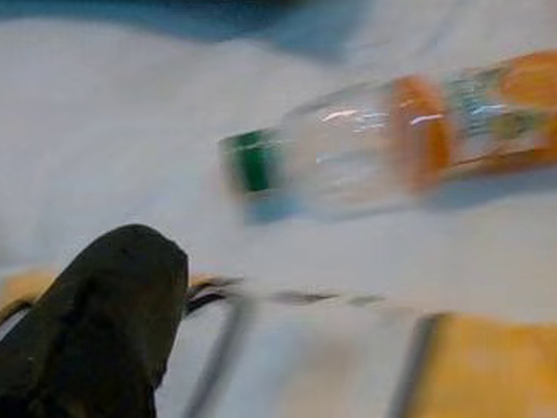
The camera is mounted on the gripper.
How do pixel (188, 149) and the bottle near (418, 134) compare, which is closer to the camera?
The closer one is the bottle near (418, 134).
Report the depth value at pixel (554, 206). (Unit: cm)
Pixel (554, 206) sits about 27.9 centimeters away.
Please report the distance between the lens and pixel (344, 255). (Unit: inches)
Roughly 10.8 inches.
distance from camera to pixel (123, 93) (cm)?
Approximately 39.6 centimeters.
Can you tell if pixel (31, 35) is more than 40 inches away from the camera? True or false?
false
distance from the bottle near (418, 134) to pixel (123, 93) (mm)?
It comes to 202 millimeters.
